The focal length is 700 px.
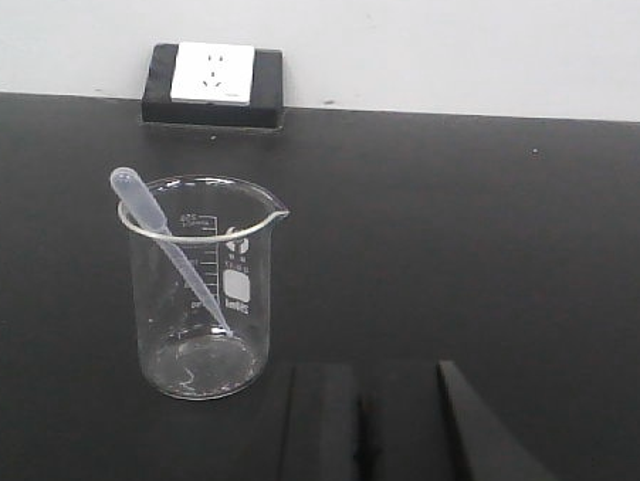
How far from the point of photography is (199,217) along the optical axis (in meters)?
0.39

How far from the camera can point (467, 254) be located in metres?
0.51

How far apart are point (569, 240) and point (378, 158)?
22.4 centimetres

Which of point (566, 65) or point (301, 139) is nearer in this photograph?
point (301, 139)

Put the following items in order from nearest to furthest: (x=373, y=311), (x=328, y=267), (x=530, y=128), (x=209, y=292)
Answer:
(x=209, y=292) < (x=373, y=311) < (x=328, y=267) < (x=530, y=128)

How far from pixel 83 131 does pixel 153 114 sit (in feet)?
0.24

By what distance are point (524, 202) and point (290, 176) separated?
0.692ft

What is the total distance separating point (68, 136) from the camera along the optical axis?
28.32 inches

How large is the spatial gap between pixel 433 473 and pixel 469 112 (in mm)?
795

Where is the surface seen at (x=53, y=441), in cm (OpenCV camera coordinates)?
(-12.1, 9.2, 33.2)

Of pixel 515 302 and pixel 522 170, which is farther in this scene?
pixel 522 170

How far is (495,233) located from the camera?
0.54 metres

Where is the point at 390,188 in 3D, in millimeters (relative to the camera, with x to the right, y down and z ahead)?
(63, -47, 622)

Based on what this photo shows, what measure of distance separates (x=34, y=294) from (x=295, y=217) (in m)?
0.20

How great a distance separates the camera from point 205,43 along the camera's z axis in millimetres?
809

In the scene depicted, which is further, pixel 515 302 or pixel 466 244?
pixel 466 244

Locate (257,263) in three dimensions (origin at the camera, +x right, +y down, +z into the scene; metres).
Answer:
(-0.030, 0.011, 0.340)

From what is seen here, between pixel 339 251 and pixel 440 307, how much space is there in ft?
0.32

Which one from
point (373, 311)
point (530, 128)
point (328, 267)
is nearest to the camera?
point (373, 311)

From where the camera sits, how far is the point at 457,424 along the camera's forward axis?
0.09 meters

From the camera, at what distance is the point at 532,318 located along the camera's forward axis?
433mm

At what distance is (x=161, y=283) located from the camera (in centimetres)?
33.1

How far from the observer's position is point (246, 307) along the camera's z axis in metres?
0.35
